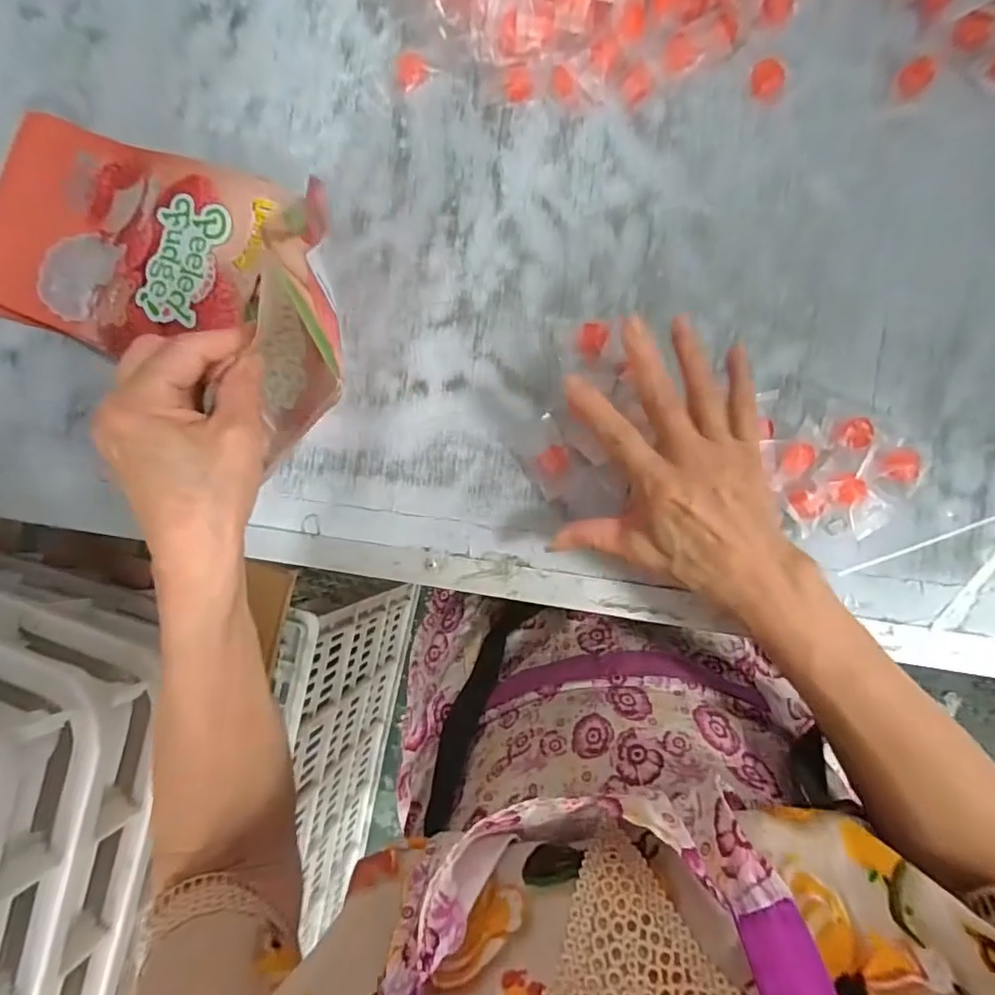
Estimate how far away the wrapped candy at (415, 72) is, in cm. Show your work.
Endpoints: (397, 86), (426, 59)
Physical span ≈ 3.1 cm
Span in pixels = sqrt((426 - 397)^2 + (86 - 59)^2) = 40 px
Focal length ≈ 550 px
Distance = focal length * physical span / span in pixels = 550 * 3.1 / 40 = 42.6 cm
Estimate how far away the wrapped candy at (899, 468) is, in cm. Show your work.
Endpoints: (903, 443), (903, 494)
Physical span ≈ 3.3 cm
Span in pixels = 494 - 443 = 51 px
Distance = focal length * physical span / span in pixels = 550 * 3.3 / 51 = 35.6 cm
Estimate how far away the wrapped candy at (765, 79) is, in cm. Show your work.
Endpoints: (767, 57), (767, 101)
Physical span ≈ 3.1 cm
Span in pixels = 101 - 57 = 44 px
Distance = focal length * physical span / span in pixels = 550 * 3.1 / 44 = 38.8 cm
